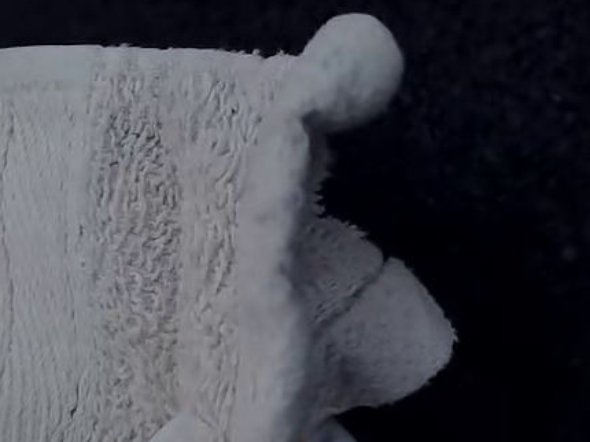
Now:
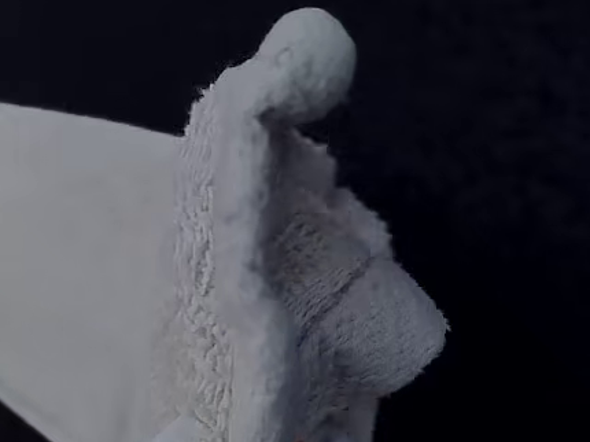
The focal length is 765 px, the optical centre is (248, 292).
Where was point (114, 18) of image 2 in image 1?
out of view
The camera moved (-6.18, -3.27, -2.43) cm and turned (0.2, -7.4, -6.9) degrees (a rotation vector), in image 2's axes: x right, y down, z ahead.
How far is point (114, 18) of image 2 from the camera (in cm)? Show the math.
Match in image 1: out of view, so can't triangulate
Depth ≈ 26.4 cm
